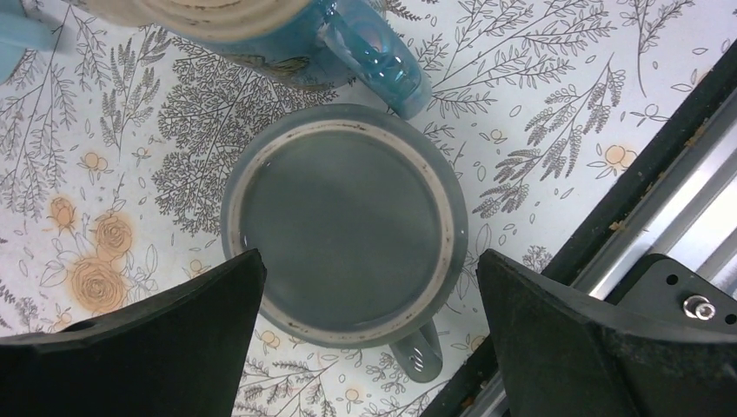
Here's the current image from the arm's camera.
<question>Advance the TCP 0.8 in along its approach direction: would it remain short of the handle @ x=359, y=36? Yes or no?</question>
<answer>yes</answer>
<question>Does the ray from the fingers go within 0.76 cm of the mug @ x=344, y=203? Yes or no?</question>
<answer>no</answer>
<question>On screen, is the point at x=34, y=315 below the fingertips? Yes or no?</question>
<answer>yes</answer>
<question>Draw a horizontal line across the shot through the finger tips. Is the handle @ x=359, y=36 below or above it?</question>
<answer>above</answer>
